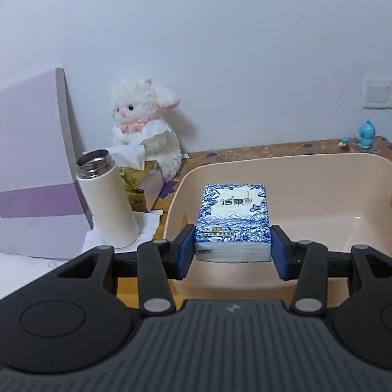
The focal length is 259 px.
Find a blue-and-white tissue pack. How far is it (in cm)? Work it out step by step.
Position in the image: (233, 219)
Opposite edges: (196, 224), (269, 224)
Size in pixels = 269 - 196 = 73 px
Physical size ≈ 4.2 cm
Distance = focal length × physical size / size in pixels = 259 × 4.2 / 73 = 14.9 cm
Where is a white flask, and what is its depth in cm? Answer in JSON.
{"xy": [107, 199], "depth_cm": 33.6}
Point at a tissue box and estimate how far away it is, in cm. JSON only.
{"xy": [140, 185], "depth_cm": 44.1}
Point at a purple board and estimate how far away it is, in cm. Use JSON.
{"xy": [16, 164], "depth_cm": 53.0}
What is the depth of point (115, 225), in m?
0.359
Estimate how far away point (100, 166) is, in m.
0.327
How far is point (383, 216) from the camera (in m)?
0.339
